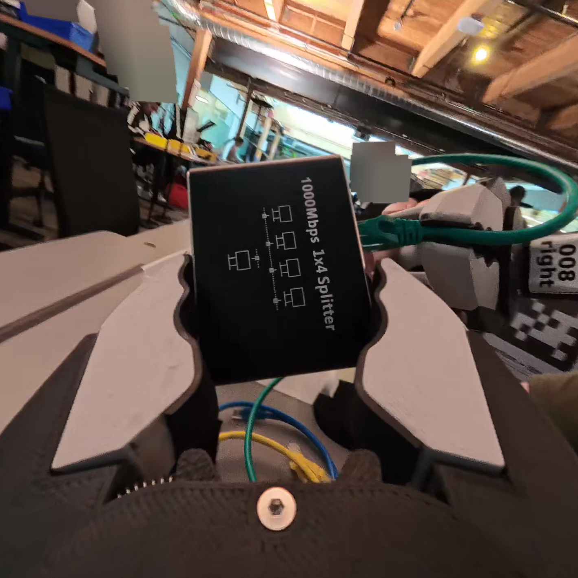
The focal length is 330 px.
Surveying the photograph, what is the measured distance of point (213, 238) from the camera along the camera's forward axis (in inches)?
4.82

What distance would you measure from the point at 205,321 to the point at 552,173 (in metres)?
0.173

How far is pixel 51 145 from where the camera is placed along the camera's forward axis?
2.518 feet

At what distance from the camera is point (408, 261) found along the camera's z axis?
0.620 feet

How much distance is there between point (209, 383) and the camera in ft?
0.264

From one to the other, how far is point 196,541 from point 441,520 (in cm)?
3.6

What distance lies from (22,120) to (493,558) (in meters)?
3.028

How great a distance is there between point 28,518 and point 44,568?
0.012 metres

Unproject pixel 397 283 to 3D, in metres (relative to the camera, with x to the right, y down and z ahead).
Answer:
(0.035, -0.002, 0.108)

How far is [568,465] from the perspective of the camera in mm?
60

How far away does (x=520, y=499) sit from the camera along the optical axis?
0.056 metres

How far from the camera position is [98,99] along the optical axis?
145.24 inches

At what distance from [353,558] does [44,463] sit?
0.055 metres

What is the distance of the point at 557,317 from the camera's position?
710mm

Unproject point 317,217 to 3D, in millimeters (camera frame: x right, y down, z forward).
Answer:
(11, -28, 125)

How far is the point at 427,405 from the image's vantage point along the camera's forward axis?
2.77 inches

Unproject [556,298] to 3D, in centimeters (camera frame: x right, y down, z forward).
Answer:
(18.0, 0.5, 22.3)

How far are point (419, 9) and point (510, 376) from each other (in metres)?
5.716
